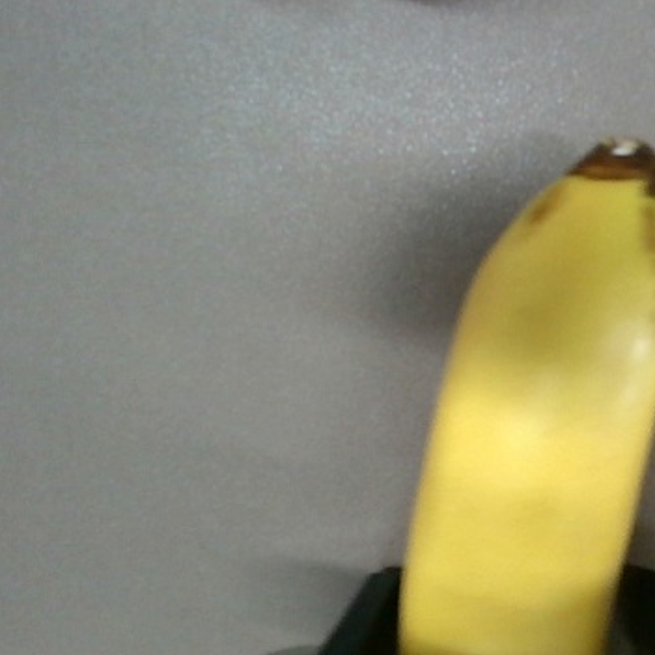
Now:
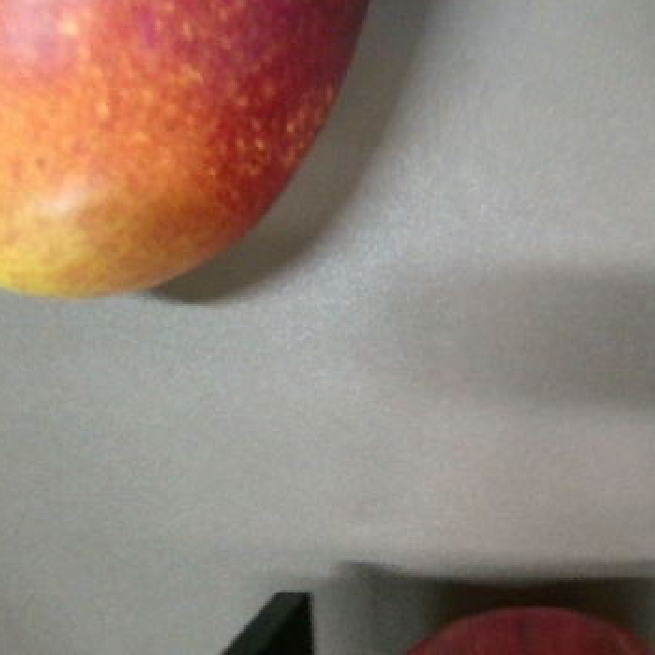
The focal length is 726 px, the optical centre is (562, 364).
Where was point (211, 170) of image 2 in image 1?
out of view
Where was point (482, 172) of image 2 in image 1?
out of view
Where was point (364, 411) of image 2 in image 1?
out of view
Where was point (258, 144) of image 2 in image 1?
out of view
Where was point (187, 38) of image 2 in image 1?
out of view
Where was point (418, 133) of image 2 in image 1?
out of view
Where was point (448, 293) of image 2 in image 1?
out of view
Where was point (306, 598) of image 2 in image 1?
on the gripper
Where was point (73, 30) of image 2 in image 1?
out of view
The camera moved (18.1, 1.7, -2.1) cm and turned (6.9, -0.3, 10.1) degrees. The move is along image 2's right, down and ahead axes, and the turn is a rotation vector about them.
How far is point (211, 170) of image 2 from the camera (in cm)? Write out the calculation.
Match in image 1: out of view, so can't triangulate
Depth: about 11.6 cm
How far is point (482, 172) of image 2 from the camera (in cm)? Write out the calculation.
Match in image 1: out of view, so can't triangulate
Depth: about 15.6 cm
